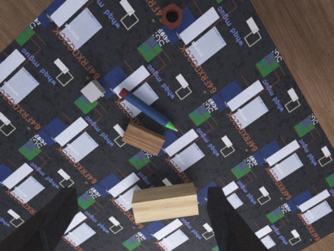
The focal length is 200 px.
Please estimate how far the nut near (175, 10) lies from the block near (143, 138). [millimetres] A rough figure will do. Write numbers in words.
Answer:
two hundred twenty-five millimetres
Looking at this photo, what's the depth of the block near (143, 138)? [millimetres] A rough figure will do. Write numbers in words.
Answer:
three hundred eighty-six millimetres
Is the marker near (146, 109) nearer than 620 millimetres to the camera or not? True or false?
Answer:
true
